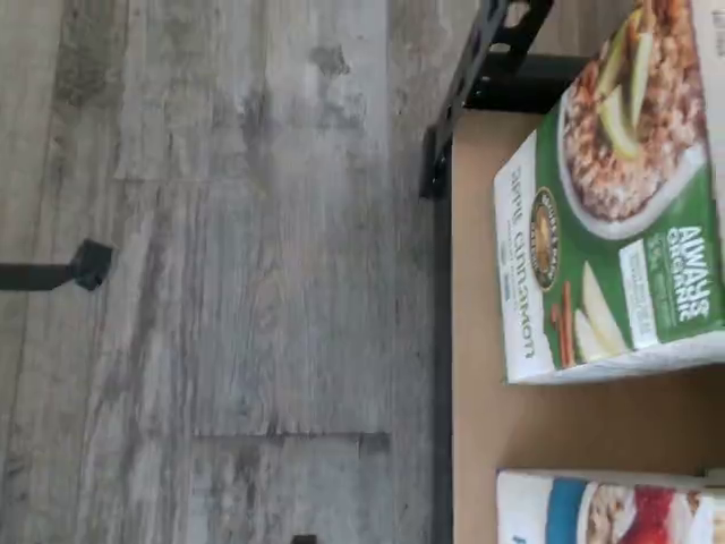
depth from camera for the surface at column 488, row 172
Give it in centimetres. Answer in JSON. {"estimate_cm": 42.6}
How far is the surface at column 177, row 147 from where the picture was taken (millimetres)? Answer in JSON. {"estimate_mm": 499}
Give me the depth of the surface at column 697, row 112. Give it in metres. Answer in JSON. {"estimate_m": 0.217}
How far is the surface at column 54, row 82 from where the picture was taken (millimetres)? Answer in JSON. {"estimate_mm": 506}
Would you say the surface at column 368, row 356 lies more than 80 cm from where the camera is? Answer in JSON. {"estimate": false}
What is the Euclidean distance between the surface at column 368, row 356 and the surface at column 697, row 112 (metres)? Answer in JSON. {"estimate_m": 0.296}
